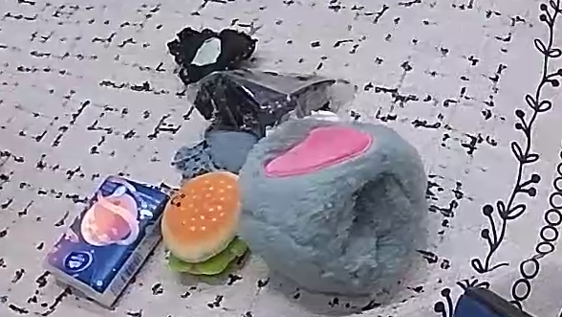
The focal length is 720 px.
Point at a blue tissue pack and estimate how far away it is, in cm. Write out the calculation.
Position in the image: (113, 232)
Edges: (73, 289), (148, 186)
Span in the image = √((148 - 73)² + (289 - 186)²) = 127 px
Real span ≈ 7.4 cm
Distance from the camera = focal length · real span / span in the image = 720 · 7.4 / 127 = 42.0 cm
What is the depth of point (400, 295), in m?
0.340
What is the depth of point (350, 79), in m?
0.453
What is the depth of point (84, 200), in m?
0.462
